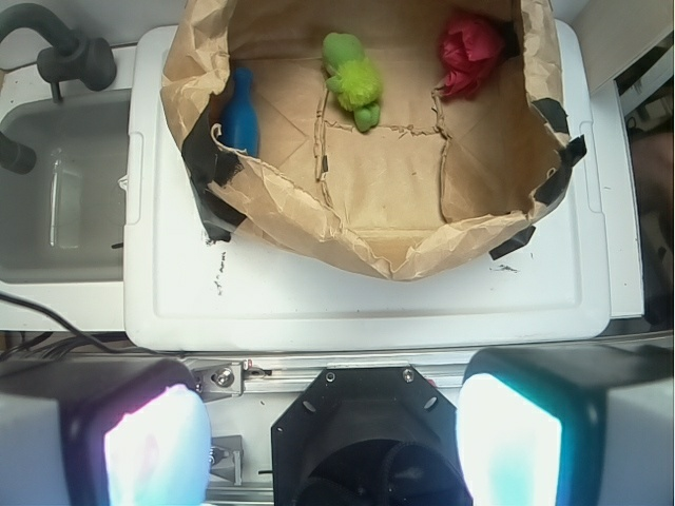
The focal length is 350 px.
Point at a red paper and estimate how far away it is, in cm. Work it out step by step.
Position in the image: (471, 44)
Endpoints: (440, 54), (500, 54)
Size in the image = 500 − 440 = 60 px
Real size ≈ 4.6 cm
Depth = focal length × real size / size in the image = 350 × 4.6 / 60 = 26.8 cm
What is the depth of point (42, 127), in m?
0.312
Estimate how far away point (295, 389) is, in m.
0.279
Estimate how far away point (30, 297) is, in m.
0.296
